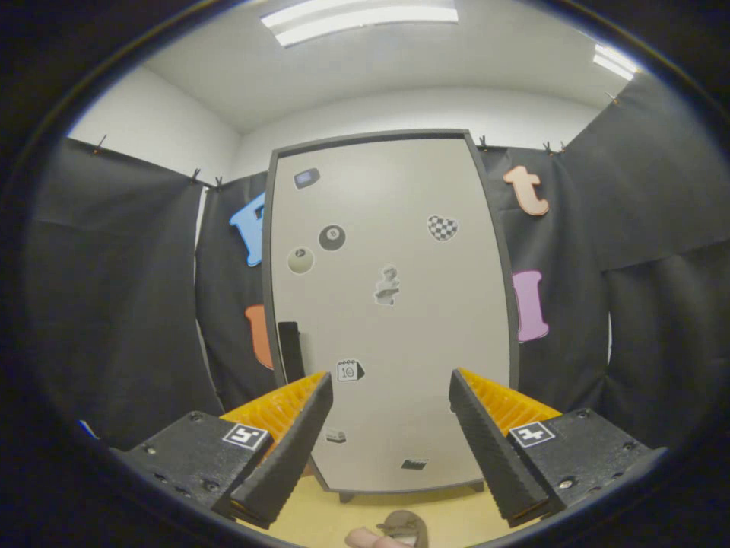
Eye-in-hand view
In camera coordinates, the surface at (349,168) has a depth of 0.409 m.
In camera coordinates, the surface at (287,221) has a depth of 0.408 m.
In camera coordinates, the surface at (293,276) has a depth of 0.388 m.
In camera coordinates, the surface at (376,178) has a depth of 0.397 m.
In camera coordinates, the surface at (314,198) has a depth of 0.408 m.
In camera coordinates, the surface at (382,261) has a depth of 0.371 m.
